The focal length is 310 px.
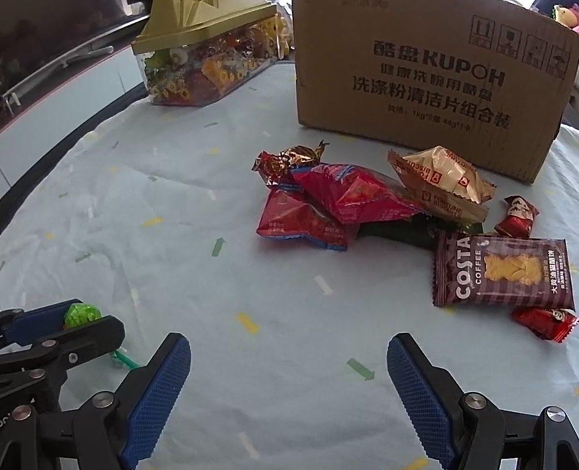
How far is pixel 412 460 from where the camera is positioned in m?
0.105

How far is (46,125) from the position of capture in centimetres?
83.4

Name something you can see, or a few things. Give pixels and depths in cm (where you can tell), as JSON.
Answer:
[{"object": "lollipop", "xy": [82, 314]}, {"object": "gold mountain-shaped lid", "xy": [203, 9], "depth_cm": 28.7}, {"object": "brown cardboard box", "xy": [432, 74], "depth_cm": 19.8}, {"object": "Costa biscuit pack", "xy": [503, 274], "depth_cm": 14.6}]

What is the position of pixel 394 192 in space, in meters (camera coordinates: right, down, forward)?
(0.058, -0.024, 0.165)

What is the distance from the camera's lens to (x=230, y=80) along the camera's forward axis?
1.180 feet

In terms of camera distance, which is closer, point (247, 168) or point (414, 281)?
point (414, 281)

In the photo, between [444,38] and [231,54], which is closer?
[444,38]

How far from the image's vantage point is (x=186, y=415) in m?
0.127

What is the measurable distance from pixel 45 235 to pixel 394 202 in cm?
28.7

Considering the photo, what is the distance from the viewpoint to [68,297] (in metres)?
0.177

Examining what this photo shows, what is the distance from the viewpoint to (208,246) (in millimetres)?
199

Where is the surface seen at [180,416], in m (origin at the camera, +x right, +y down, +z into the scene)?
(-0.053, 0.088, 0.127)

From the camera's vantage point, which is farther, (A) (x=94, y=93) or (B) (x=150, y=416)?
(A) (x=94, y=93)

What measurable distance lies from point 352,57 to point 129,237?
22.0 cm

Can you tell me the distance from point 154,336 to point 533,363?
217 millimetres

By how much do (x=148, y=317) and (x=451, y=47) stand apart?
0.274 m

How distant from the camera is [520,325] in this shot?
142 mm

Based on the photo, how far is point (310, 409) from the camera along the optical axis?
128 mm
